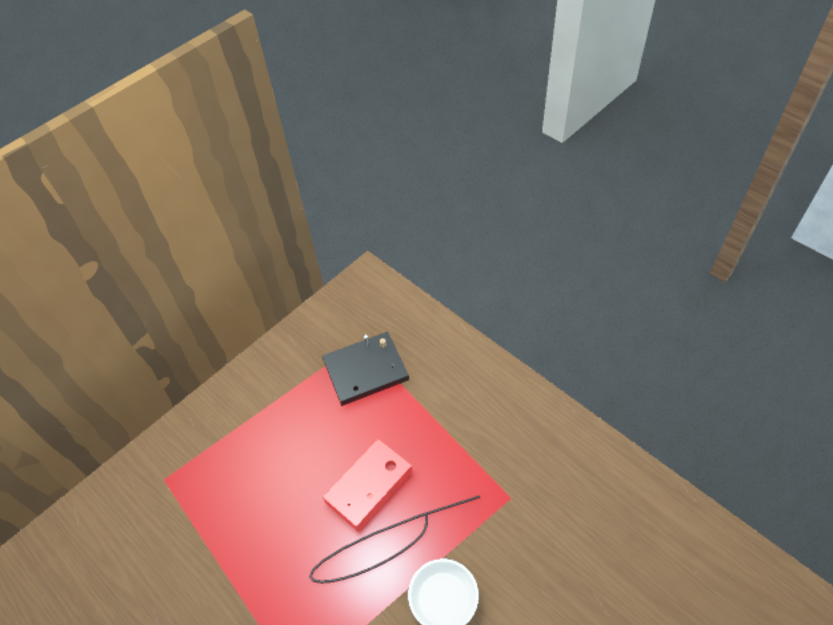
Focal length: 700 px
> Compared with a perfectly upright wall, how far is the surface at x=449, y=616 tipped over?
Approximately 89°.
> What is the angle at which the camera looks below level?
Approximately 54°.
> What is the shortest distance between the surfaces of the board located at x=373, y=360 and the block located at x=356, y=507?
Approximately 83 millimeters.
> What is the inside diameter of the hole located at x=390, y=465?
Approximately 16 millimeters.
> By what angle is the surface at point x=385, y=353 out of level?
Approximately 1°.
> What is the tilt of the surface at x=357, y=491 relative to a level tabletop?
Approximately 0°.
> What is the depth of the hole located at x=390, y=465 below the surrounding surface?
Approximately 14 millimeters.
